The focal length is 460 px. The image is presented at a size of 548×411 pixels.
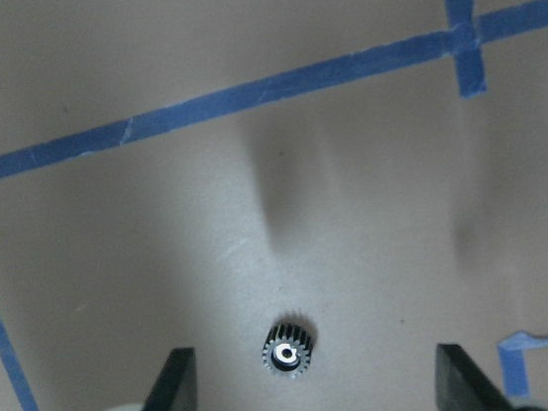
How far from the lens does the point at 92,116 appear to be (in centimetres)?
19.8

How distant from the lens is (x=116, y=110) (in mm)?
195

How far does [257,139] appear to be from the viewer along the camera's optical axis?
7.45 inches

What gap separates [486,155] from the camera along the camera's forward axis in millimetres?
177

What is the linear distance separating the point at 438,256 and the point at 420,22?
92mm

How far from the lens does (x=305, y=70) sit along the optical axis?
0.179 m

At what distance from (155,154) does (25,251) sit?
0.273 feet

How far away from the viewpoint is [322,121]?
0.601 ft

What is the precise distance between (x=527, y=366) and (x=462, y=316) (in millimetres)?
37

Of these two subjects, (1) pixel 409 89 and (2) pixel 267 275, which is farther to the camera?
(2) pixel 267 275

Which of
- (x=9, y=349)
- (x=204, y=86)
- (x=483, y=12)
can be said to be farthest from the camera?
(x=9, y=349)

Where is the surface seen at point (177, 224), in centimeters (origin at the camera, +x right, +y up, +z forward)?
(-4.3, -0.8, 20.5)

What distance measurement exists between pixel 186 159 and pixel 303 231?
0.058 metres

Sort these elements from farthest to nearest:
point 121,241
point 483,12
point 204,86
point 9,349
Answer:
1. point 9,349
2. point 121,241
3. point 204,86
4. point 483,12

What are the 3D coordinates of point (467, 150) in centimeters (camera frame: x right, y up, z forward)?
(7.5, 2.2, 17.8)

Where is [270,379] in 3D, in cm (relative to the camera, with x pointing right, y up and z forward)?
(-0.2, -8.2, 21.9)

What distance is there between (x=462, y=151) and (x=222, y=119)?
0.315 ft

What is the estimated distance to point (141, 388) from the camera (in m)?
0.232

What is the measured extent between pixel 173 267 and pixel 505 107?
0.153m

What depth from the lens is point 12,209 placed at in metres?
0.216

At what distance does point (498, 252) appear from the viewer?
186 millimetres

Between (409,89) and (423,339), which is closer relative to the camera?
(409,89)
